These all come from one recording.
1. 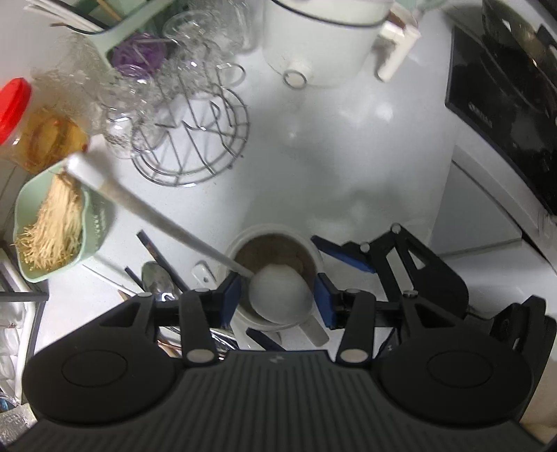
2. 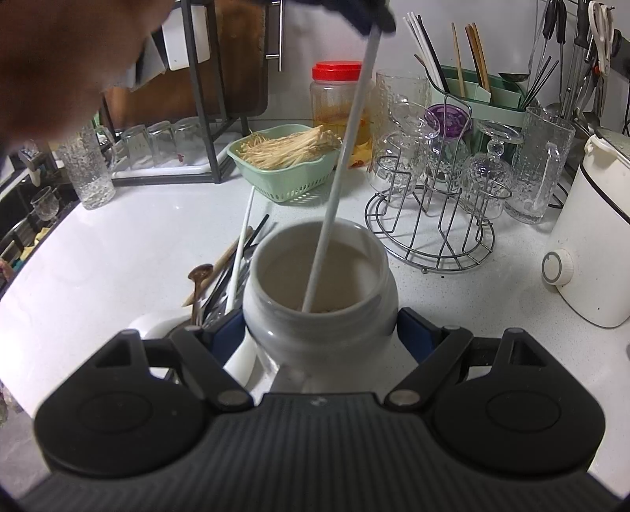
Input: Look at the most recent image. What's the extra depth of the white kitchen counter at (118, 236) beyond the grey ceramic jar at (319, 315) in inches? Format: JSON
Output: {"estimate_in": 9.8}
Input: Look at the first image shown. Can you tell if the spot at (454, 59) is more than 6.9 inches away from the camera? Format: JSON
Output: {"estimate": true}
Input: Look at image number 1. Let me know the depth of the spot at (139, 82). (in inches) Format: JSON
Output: {"estimate_in": 8.2}
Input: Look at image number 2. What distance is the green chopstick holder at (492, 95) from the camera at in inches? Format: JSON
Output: {"estimate_in": 14.0}
